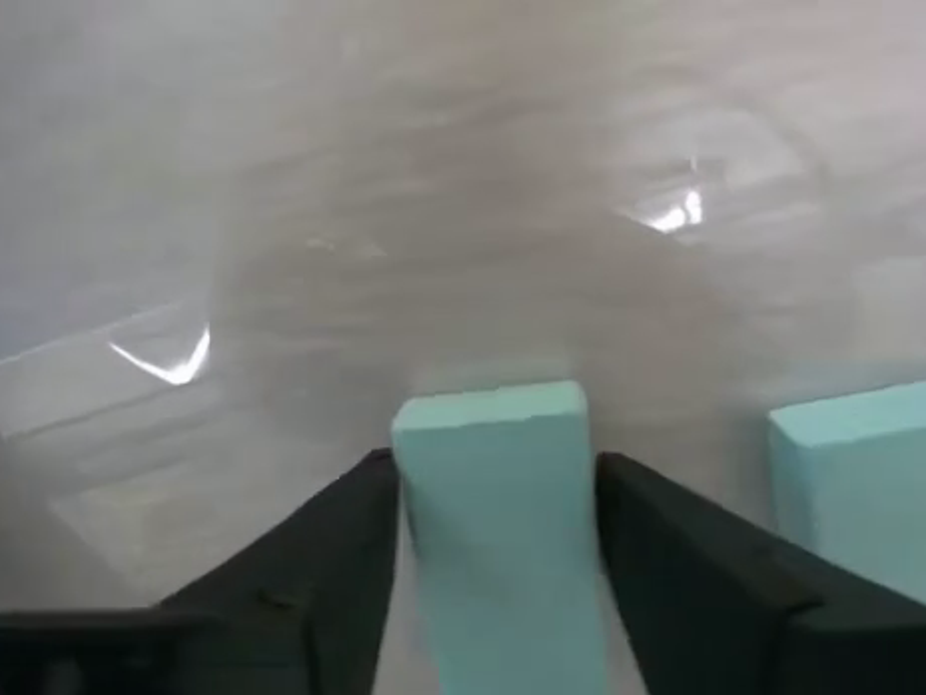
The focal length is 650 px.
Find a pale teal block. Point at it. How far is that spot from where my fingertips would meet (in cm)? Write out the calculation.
Where the fingertips would meet: at (500, 478), depth ≈ 11.0 cm
Pale teal block: at (495, 460), depth ≈ 9.6 cm
Ahead = object depth - fingertip depth = 9.6 - 11.0 = -1.4 cm
Right of the fingertips ≈ -0.2 cm
Down from the fingertips ≈ -0.5 cm
Distance = sqrt(ahead^2 + right^2 + down^2) = sqrt((-1.4)^2 + (-0.2)^2 + (-0.5)^2) = 1.5 cm
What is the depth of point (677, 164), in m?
0.11
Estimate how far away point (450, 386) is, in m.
0.12
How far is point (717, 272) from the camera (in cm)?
12.0
